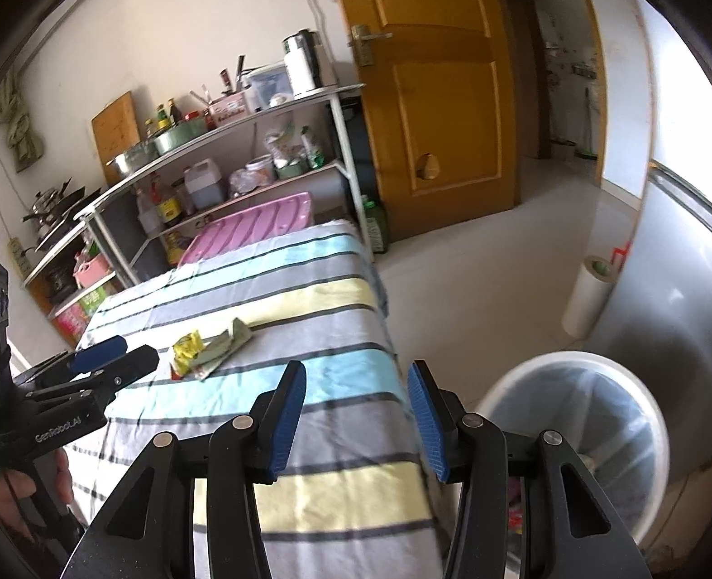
Give the depth of the point at [255, 147] relative to the camera.
A. 210.8 cm
B. 63.1 cm
C. 385.3 cm
D. 115.3 cm
D
Say the depth of the point at [485, 297].
A. 93.3 cm
B. 65.9 cm
A
Tell which is farther away: the point at [281, 272] or the point at [327, 319].
A. the point at [281, 272]
B. the point at [327, 319]
A
Camera-to-point at [439, 170] range?
A. 167.8 cm
B. 112.1 cm
B
What distance separates the point at [242, 70] from the camera?
A. 42.6 cm
B. 78.4 cm
B
